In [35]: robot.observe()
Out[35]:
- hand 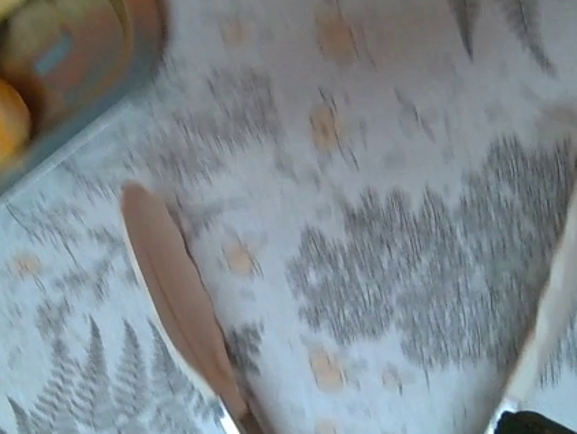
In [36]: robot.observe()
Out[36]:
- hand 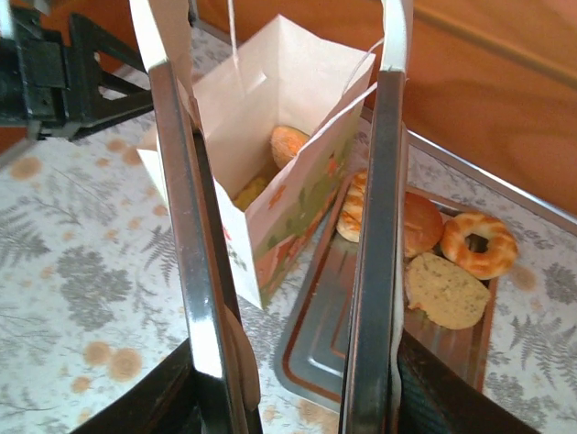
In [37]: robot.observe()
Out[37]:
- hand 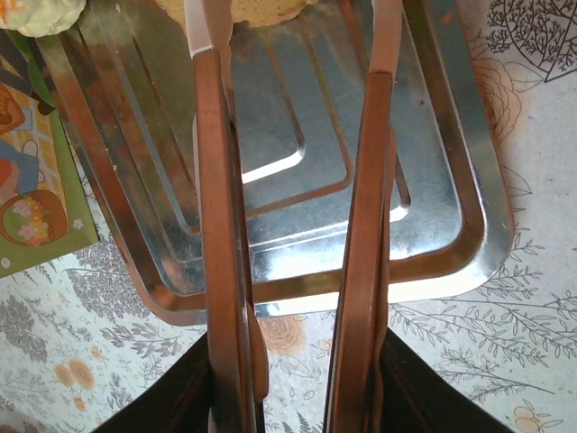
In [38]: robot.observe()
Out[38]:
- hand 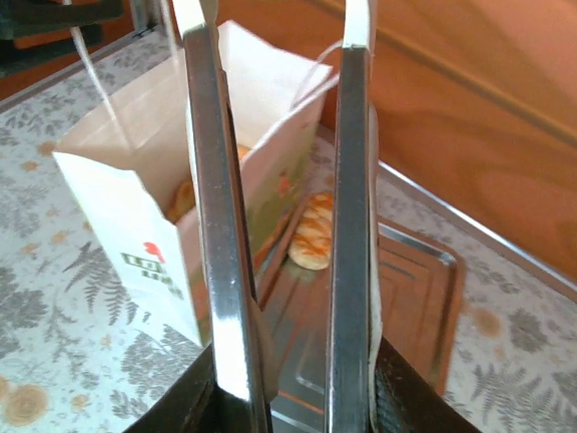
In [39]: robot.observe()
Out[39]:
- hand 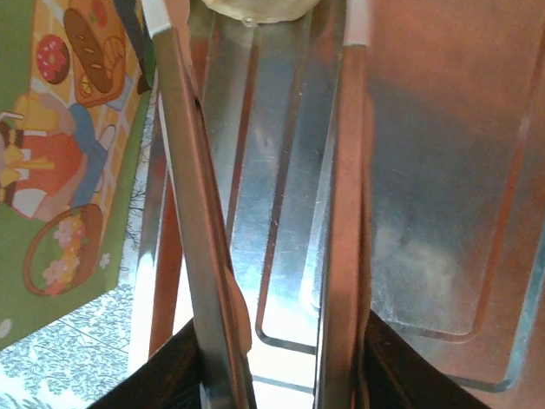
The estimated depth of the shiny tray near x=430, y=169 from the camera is 16.0 cm.
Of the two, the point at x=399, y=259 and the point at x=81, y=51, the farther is the point at x=399, y=259.
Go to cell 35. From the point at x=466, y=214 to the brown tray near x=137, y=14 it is 15.3 cm.
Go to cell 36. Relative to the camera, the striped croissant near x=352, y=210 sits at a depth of 51.4 cm.
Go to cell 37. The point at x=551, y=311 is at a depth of 16.2 cm.
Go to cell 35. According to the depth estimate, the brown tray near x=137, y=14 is 22.1 cm from the camera.
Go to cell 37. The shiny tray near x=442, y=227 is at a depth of 17.3 cm.
